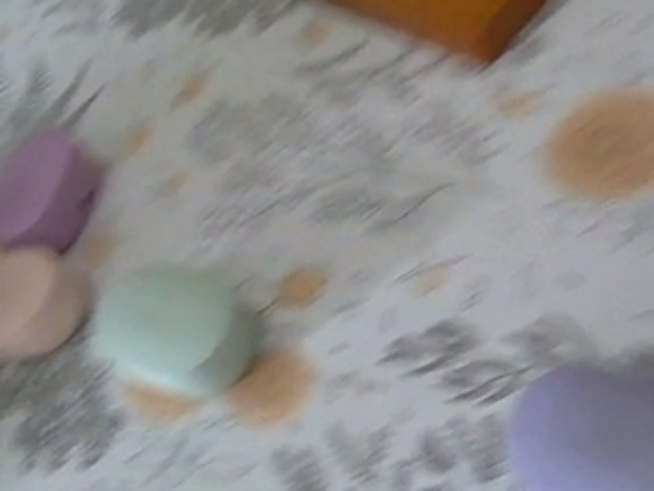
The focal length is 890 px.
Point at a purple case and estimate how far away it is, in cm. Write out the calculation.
Position in the image: (46, 186)
Edge pixels: (17, 246), (72, 137)
Size in the image = √((72 - 17)² + (246 - 137)²) = 122 px
Actual size ≈ 5.3 cm
Depth = focal length · actual size / size in the image = 890 · 5.3 / 122 = 38.7 cm
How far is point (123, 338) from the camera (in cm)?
30.4
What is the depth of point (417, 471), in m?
0.264
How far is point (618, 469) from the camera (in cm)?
21.6
